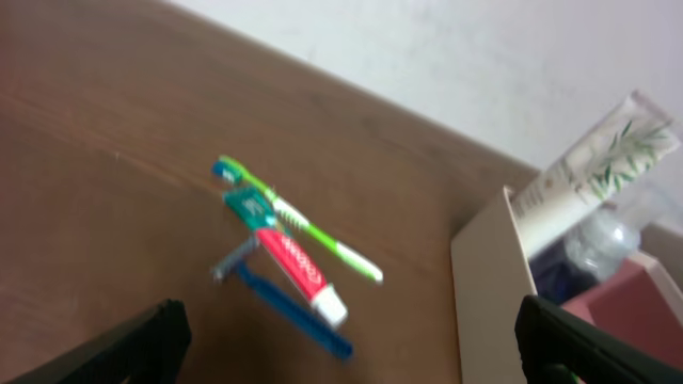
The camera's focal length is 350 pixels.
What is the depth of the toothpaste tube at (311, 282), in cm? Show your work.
Physical size ≈ 9.3 cm
Endpoints: (268, 228), (342, 321)
Apparent size = √((342 - 268)² + (321 - 228)²) = 119 px
Distance from the camera = focal length · physical size / apparent size = 350 · 9.3 / 119 = 27.4 cm
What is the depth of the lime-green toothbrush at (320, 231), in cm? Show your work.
Physical size ≈ 18.4 cm
Endpoints: (217, 161), (382, 274)
Apparent size = √((382 - 217)² + (274 - 161)²) = 200 px
Distance from the camera = focal length · physical size / apparent size = 350 · 18.4 / 200 = 32.2 cm
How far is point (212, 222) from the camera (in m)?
0.285
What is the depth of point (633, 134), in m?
0.240
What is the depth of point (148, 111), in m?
0.347
